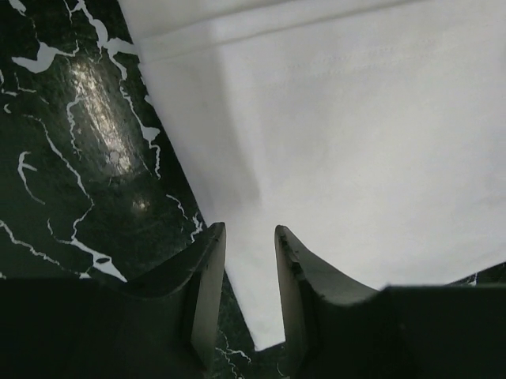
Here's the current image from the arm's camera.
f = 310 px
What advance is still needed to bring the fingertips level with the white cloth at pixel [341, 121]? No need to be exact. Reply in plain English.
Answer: Something like 5 cm.
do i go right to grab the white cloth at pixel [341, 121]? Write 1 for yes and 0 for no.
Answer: 1
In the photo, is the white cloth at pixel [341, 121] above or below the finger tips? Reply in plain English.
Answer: In the photo, the white cloth at pixel [341, 121] is above the finger tips.
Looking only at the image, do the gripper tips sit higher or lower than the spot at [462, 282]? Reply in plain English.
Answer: In the image, the gripper tips appear higher than the spot at [462, 282].
